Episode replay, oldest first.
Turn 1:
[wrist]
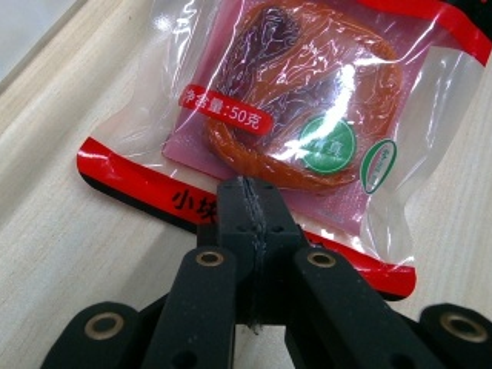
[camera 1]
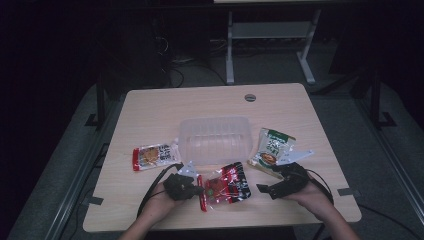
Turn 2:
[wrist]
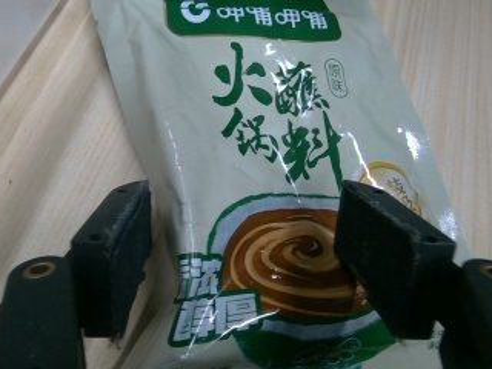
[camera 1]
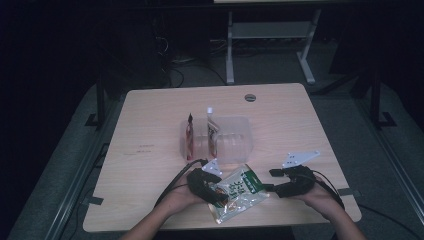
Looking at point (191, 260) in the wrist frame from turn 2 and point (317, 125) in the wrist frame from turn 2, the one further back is point (317, 125) in the wrist frame from turn 2.
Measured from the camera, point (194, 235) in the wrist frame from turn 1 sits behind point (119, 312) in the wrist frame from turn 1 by 52 millimeters.
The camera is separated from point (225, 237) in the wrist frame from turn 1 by 72 millimeters.
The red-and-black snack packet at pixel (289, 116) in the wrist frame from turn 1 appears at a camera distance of 100 millimeters.
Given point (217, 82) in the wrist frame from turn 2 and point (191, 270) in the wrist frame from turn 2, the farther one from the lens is point (217, 82) in the wrist frame from turn 2.
